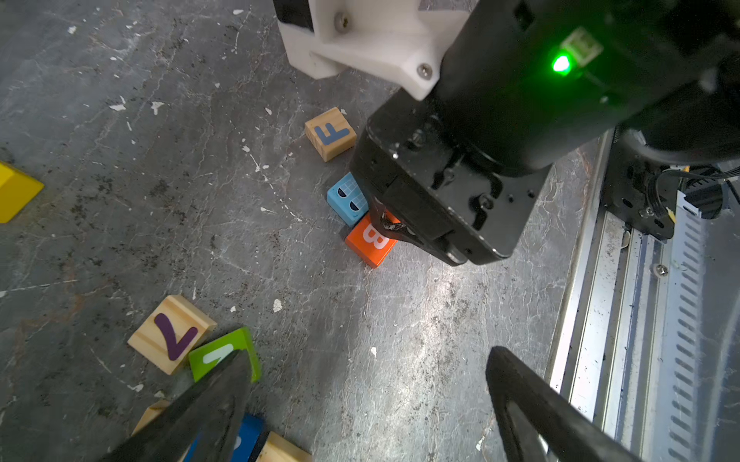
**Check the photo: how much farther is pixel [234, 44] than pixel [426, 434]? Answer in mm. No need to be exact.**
55

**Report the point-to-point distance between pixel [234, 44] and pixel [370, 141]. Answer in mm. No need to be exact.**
217

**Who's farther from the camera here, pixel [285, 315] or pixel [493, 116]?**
pixel [285, 315]

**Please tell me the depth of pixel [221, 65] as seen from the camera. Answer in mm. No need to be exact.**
216

